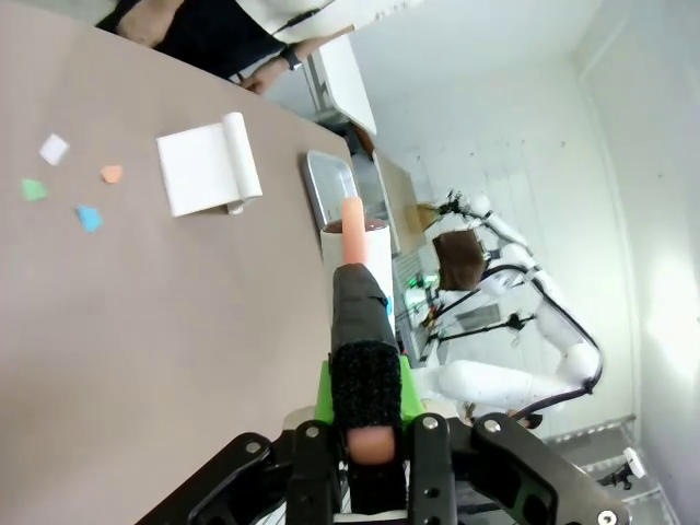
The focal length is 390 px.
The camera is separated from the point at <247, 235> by 58.6 cm.
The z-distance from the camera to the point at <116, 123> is 36.0 cm.
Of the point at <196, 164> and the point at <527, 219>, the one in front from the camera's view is the point at <196, 164>.
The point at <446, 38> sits 300.3 cm from the camera.
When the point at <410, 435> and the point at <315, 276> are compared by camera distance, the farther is the point at <315, 276>.
